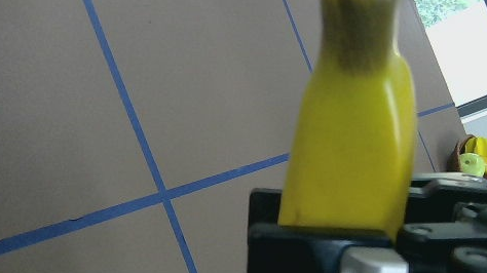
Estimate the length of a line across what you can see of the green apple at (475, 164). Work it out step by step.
Actual size ~ 5.9 cm
Endpoints: (459, 164), (485, 164)
Size in the image = 485 - 459 = 26 px
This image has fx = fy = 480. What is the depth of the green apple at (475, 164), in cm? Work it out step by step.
Distance = focal length * actual size / size in the image = 480 * 5.9 / 26 = 108.9 cm
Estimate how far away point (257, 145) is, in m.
0.601
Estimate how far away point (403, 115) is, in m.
0.127
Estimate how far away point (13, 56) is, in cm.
38.5
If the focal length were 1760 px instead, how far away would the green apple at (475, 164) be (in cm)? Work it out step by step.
Distance = focal length * actual size / size in the image = 1760 * 5.9 / 26 = 399.4 cm
